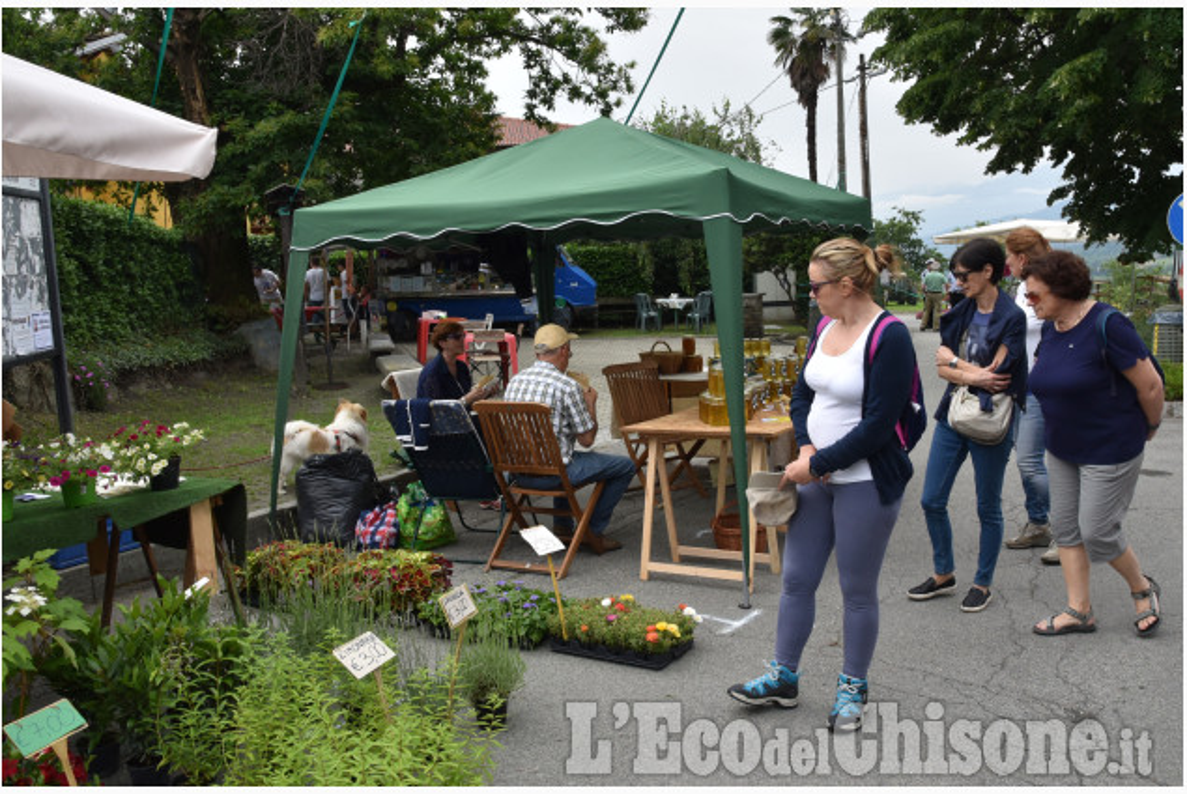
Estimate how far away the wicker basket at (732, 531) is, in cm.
598.4
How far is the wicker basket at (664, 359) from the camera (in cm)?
807.0
